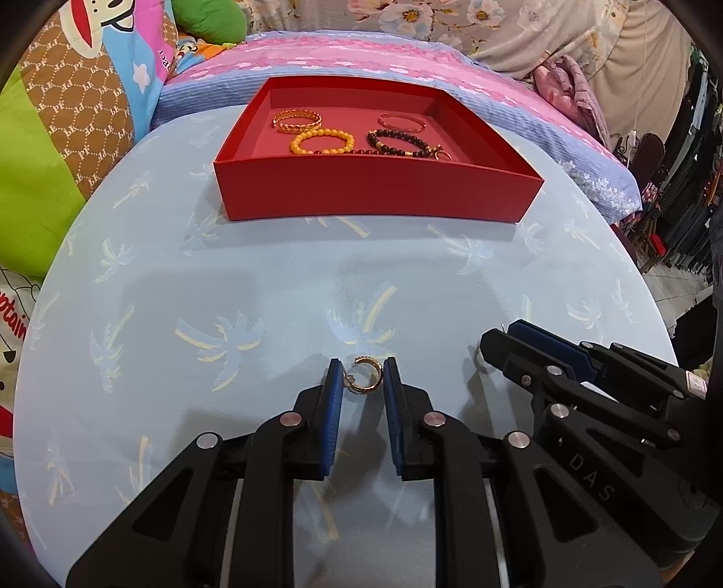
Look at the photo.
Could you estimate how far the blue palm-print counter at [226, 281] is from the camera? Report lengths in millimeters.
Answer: Approximately 152 millimeters.
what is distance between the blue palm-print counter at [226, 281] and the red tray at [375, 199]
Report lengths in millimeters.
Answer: It's about 110 millimeters.
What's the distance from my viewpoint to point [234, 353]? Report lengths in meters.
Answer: Roughly 0.130 meters.
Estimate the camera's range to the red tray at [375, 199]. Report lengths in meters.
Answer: Depth: 0.182 meters.
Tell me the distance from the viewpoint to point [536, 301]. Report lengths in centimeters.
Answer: Its depth is about 17.3 centimeters.
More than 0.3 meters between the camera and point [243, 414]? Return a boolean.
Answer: False
